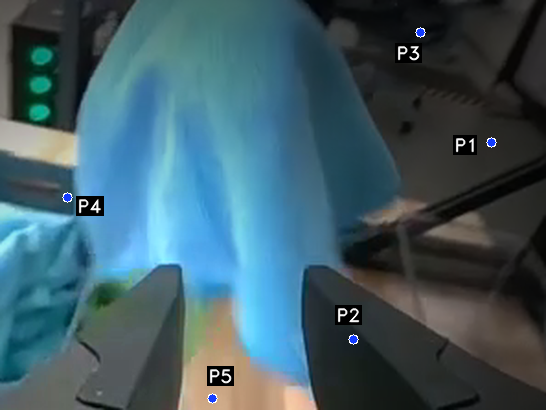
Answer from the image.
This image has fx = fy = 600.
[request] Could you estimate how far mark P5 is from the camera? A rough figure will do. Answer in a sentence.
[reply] I'd estimate 0.6 meters.
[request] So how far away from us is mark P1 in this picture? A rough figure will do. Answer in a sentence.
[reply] The camera is 3.4 meters from mark P1.
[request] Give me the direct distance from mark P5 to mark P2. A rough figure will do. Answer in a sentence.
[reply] My estimate is 0.5 meters.
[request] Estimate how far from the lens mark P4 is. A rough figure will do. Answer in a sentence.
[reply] The depth is 0.6 meters.
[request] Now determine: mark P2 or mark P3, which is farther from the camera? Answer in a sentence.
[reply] I'd go with mark P3.
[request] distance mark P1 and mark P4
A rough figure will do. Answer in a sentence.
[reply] That's roughly 3.1 meters.
